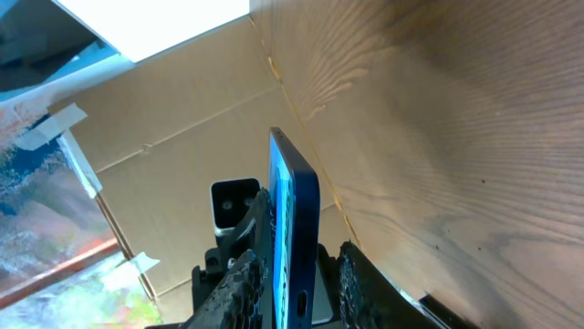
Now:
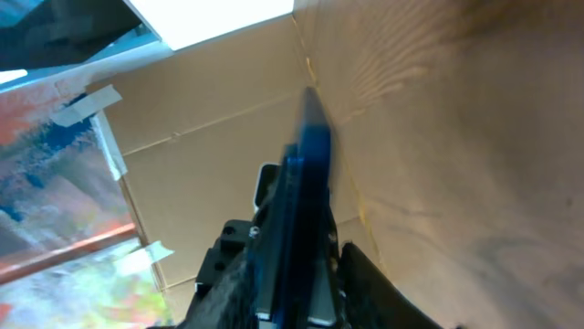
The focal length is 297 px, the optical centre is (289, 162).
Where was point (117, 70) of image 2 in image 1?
[78, 88]
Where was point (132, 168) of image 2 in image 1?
[107, 184]
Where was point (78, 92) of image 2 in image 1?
[40, 114]
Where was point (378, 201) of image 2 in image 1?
[348, 189]
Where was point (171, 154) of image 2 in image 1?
[145, 166]
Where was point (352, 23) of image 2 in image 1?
[302, 27]
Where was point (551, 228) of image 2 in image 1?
[476, 204]
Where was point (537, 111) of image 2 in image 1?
[451, 107]
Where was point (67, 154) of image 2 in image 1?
[37, 178]
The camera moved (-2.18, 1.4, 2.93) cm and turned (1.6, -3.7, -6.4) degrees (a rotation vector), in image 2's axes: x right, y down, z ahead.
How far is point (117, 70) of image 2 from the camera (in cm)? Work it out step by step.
Same point in image 1: (78, 88)
Lens distortion: small
Without the rotation = (78, 88) rotated by (-1.6, 3.7, 6.4) degrees = (115, 79)
Parallax in y = 79 - 70 = 9 px, too small to triangulate
Depth ≈ 79.2 cm
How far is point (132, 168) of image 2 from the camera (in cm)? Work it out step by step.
Same point in image 1: (107, 184)
Lens distortion: small
Without the rotation = (107, 184) rotated by (-1.6, 3.7, 6.4) degrees = (130, 173)
Parallax in y = 173 - 168 = 5 px, too small to triangulate
Depth ≈ 79.0 cm
